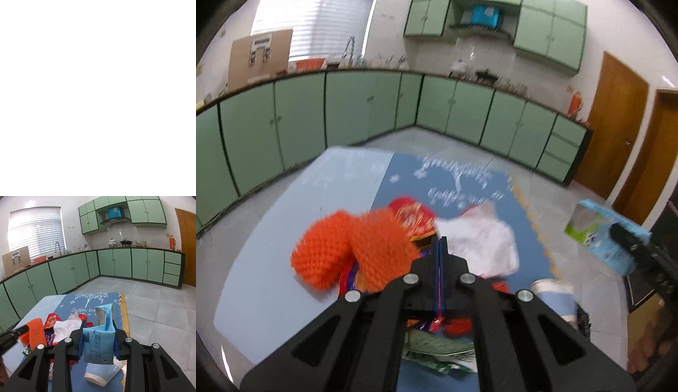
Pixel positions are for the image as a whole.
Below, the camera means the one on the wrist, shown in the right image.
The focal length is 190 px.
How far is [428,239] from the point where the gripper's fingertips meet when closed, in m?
0.10

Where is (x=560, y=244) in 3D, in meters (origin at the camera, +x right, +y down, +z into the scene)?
(0.860, 0.326, 1.064)

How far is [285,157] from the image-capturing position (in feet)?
3.31

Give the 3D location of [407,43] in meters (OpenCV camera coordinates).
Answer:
(-0.468, -2.317, 2.020)

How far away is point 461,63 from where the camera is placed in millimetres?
1930

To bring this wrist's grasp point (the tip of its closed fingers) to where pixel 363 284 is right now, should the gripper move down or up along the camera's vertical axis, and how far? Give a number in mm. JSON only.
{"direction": "down", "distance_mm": 61}

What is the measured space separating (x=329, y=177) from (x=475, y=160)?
1.69m

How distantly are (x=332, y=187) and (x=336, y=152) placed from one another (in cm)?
16.8

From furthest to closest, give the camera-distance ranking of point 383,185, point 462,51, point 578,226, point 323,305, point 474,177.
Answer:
point 462,51
point 474,177
point 383,185
point 578,226
point 323,305

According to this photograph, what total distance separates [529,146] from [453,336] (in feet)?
6.85

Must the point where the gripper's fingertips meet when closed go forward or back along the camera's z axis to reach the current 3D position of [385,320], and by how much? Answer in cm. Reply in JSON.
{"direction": "back", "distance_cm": 8.0}

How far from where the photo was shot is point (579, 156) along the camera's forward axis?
1.57 metres

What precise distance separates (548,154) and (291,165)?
8.167 feet

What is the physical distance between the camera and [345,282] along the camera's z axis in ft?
0.59

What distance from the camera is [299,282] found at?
0.17 m

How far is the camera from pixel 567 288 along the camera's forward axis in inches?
7.63

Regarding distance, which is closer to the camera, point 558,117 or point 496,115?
point 558,117

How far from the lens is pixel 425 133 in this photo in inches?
90.76

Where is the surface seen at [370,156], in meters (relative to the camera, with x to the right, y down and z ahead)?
(-0.180, -0.110, 0.460)

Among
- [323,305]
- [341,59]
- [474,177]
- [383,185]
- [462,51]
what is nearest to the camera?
[323,305]

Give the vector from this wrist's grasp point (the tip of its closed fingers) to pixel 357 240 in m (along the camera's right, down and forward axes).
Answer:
(-0.088, 0.011, 0.055)

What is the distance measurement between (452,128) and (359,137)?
1.14 m

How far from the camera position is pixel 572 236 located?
0.633 ft

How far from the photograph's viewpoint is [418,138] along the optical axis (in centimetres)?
211.5

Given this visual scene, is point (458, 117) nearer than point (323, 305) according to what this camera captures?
No

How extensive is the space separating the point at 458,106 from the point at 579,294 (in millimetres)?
2191

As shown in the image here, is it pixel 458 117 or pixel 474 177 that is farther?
pixel 458 117
